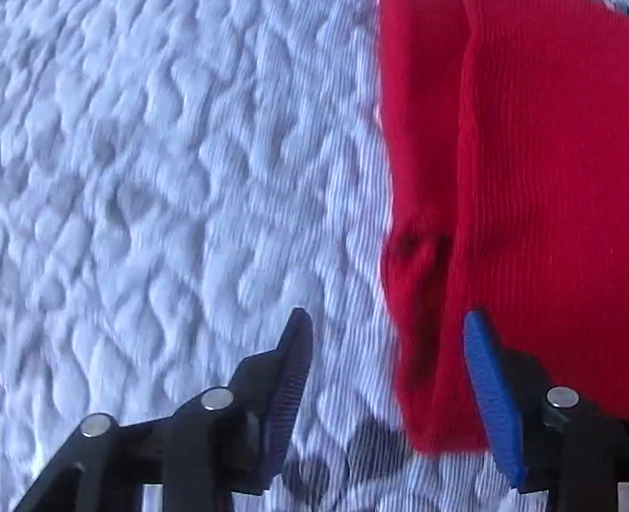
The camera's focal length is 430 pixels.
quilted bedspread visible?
Yes.
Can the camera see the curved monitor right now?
No.
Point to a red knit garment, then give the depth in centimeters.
[609, 167], 17 cm
